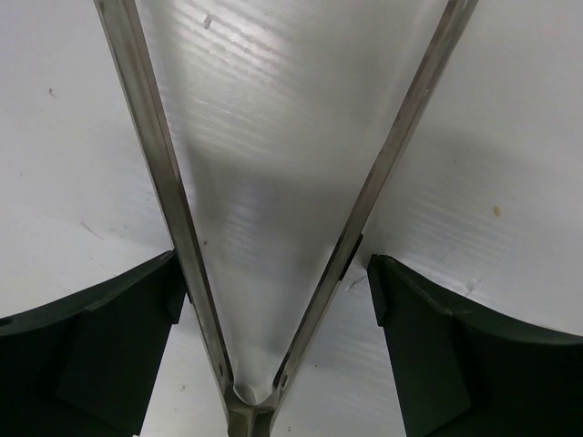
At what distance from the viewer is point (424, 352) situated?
0.317 ft

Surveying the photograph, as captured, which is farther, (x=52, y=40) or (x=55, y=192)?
(x=55, y=192)

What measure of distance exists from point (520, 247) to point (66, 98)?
185 mm

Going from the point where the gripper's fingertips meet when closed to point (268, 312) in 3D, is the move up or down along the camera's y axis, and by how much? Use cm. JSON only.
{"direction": "down", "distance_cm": 2.5}

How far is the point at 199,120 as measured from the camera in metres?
0.132

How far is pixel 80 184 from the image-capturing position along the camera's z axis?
14.6 centimetres

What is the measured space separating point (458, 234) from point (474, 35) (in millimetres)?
71

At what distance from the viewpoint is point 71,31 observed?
0.123m

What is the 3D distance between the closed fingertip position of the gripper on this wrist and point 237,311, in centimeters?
3.6

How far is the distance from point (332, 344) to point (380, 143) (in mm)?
96

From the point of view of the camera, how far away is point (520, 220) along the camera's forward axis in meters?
0.138

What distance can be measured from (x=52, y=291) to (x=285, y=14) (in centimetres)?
16.0

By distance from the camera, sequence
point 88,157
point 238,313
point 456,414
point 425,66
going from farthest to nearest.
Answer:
point 238,313, point 88,157, point 425,66, point 456,414

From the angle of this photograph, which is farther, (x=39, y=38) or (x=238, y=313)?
(x=238, y=313)

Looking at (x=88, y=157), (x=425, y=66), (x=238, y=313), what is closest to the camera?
(x=425, y=66)

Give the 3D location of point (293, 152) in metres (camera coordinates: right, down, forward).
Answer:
(0.001, -0.026, 0.135)

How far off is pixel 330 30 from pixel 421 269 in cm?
9.9

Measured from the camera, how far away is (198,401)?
0.630 ft

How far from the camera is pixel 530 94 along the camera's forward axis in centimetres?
12.0

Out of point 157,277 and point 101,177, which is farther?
point 101,177

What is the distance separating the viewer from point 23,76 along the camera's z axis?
0.130 m

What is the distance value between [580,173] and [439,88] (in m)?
0.062

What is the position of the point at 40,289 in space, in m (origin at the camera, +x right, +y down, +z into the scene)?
(-0.120, 0.033, 0.169)

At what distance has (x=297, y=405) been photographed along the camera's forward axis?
0.188 metres

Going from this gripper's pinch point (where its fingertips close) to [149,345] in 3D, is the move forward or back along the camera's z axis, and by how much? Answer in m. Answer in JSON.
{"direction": "back", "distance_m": 0.031}

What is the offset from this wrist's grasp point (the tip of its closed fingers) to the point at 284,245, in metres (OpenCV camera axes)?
(0.003, -0.007, 0.001)

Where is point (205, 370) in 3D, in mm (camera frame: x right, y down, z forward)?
(-44, 76, 182)
